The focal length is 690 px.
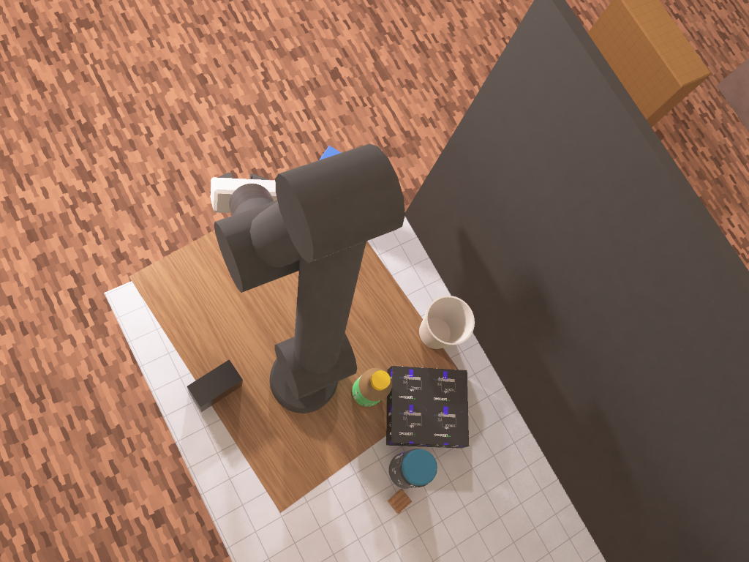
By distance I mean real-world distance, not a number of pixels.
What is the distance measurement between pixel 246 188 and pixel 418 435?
20.74 inches

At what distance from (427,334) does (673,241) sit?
0.43m

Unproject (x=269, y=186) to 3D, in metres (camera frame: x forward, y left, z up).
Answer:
(0.962, 0.146, 0.131)

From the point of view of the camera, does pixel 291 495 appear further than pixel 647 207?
Yes

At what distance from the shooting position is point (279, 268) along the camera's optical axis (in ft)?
2.59

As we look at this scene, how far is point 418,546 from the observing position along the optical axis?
45.44 inches

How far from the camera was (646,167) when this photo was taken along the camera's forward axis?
0.97m

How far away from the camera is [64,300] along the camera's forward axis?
184.2 centimetres

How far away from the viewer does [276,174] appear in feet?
6.83

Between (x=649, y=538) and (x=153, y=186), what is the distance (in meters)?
1.55

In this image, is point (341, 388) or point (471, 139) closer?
point (341, 388)

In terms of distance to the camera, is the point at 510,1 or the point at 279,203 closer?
the point at 279,203

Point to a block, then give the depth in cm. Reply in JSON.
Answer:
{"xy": [399, 501], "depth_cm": 115.7}

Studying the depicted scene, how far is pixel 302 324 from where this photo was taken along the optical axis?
0.86 metres

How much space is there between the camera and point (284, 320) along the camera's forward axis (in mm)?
1228

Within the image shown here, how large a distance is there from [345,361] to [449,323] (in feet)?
1.07

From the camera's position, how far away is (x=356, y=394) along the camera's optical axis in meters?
1.17

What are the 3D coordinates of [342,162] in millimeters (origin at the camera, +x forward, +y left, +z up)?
(634, 29, 109)
